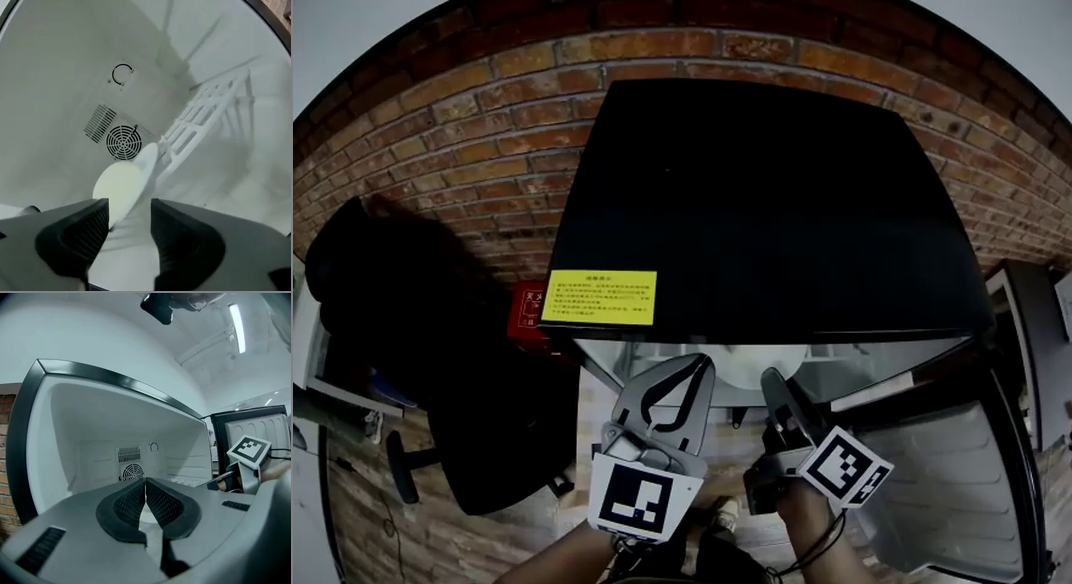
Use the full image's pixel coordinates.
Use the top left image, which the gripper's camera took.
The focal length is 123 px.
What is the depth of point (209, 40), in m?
0.080
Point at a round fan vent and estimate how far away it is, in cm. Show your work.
Location: (123, 142)
Edge pixels: (108, 148), (140, 137)
Size in pixels = √((140 − 108)² + (148 − 137)²) = 34 px
Real size ≈ 8.1 cm
Distance from the camera = focal length × real size ÷ size in pixels = 123 × 8.1 ÷ 34 = 29.3 cm
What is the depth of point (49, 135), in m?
0.254
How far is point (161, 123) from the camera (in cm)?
26.1
